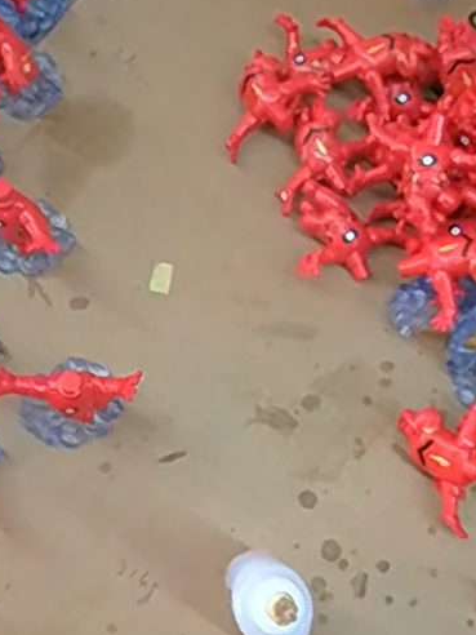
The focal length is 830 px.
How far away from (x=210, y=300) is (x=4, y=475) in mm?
103

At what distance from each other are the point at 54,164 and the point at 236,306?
9.6 cm

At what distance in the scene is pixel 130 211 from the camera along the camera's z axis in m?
0.34

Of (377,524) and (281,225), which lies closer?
(377,524)

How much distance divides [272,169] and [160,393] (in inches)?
4.18

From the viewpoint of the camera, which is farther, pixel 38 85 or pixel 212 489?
pixel 38 85

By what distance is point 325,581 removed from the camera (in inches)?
11.68

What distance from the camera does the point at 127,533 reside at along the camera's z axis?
297 millimetres

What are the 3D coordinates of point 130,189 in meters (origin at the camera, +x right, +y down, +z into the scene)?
(-0.044, -0.053, 0.342)

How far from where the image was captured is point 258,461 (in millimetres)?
309

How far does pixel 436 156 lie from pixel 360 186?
0.04 meters

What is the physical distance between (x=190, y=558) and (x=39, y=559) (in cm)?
5.4

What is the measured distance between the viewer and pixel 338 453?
0.31 meters

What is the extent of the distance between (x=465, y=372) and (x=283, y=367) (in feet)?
0.23

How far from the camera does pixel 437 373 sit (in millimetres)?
325

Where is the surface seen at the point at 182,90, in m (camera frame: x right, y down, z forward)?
(-0.024, -0.098, 0.363)

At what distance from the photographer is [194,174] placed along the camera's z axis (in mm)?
347

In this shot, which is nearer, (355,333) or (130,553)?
(130,553)

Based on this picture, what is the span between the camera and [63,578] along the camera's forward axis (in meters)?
0.29

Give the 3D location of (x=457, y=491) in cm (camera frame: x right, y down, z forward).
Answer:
(7.8, 6.2, 29.7)

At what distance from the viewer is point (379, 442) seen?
1.033ft
